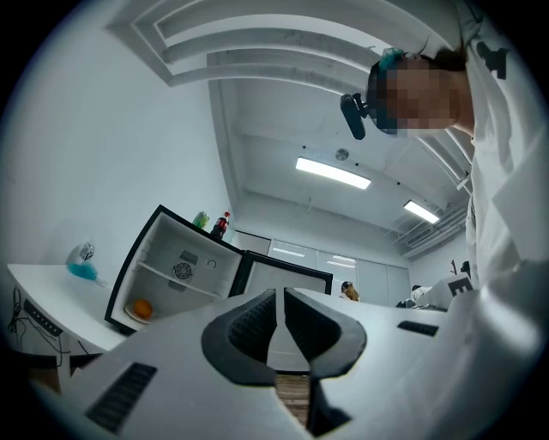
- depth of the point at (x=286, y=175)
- ~2.63m.
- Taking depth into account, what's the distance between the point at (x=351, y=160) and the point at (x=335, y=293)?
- ~2.71m.
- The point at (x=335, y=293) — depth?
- ~2.52m.
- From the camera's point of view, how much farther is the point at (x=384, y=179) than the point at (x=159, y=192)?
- ~1.15m.
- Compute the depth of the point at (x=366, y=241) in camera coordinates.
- ~3.00m.
